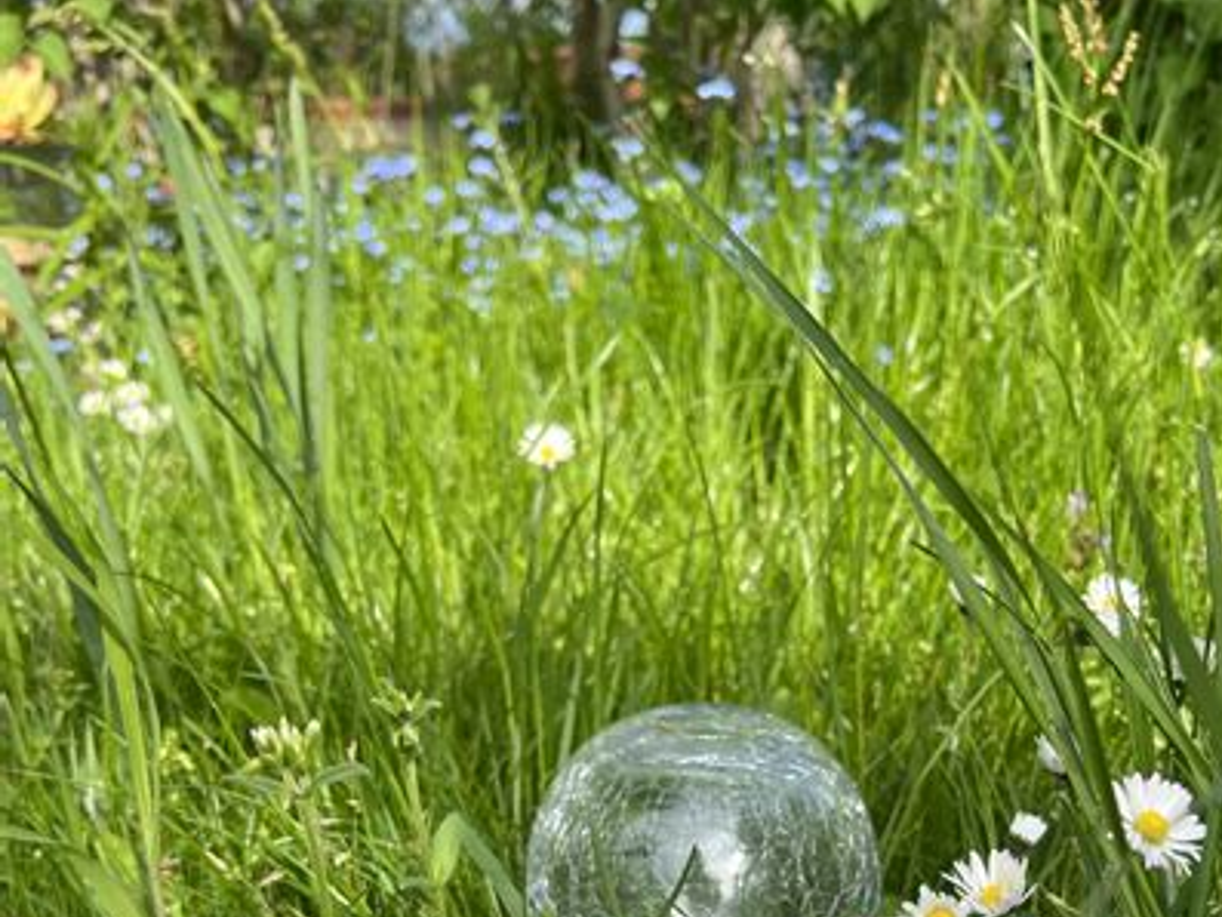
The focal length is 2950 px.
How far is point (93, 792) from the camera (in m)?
0.774
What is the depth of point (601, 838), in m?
0.687
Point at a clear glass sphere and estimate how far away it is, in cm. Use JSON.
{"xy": [706, 853], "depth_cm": 68.8}
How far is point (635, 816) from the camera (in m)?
0.690
